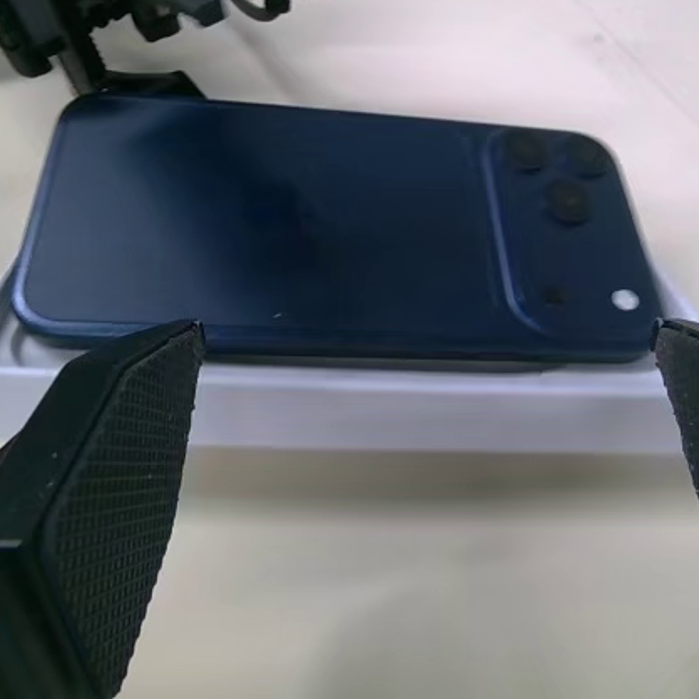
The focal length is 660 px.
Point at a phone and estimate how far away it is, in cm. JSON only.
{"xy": [540, 281], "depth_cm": 14.9}
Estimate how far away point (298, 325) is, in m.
0.130
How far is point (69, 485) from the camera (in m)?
0.060
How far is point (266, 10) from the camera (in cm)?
22.2
